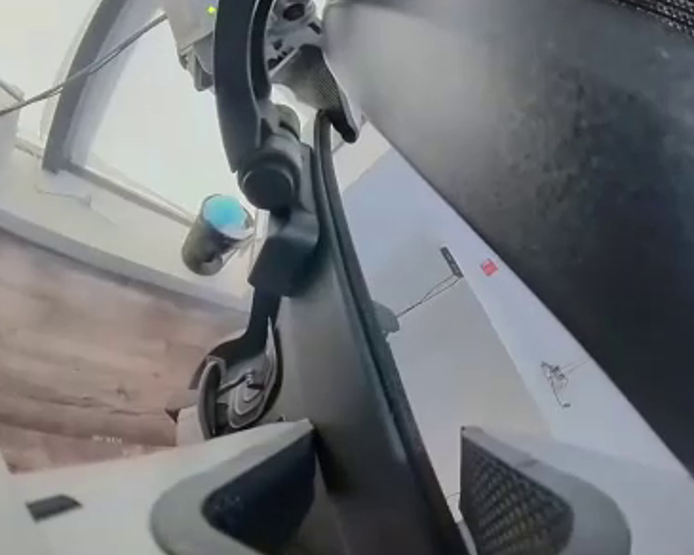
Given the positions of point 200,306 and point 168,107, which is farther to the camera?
point 200,306

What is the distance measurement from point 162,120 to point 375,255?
101.1cm

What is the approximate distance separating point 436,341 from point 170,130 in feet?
4.37

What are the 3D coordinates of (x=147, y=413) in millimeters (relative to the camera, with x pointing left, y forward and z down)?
(649, 789, 416)

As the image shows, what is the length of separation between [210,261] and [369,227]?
675mm

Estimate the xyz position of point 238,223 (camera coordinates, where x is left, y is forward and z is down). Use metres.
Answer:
(0.415, 1.084, -0.207)

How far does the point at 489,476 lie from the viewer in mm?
74

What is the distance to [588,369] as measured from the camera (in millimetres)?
908

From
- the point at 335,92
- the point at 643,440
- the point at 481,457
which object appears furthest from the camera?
the point at 643,440

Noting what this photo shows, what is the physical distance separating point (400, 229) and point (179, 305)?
95.3 centimetres

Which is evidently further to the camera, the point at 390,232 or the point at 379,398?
the point at 390,232

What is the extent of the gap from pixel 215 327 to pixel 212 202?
51.6 centimetres

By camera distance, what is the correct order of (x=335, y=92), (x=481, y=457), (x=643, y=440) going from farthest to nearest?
(x=643, y=440), (x=335, y=92), (x=481, y=457)

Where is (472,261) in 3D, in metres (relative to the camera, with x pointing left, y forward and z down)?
(-0.500, 1.077, -0.069)

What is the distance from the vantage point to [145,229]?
3.583ft

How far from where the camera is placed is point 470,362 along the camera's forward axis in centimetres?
95.4

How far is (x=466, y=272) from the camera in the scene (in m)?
0.98

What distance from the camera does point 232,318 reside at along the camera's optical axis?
50.00 inches

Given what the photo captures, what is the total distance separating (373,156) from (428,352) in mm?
767

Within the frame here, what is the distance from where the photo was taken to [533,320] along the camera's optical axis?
1197mm

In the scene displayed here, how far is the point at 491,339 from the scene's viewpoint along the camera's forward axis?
2.983 feet

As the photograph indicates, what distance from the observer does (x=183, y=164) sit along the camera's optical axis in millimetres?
1111

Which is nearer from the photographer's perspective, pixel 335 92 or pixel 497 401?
pixel 335 92
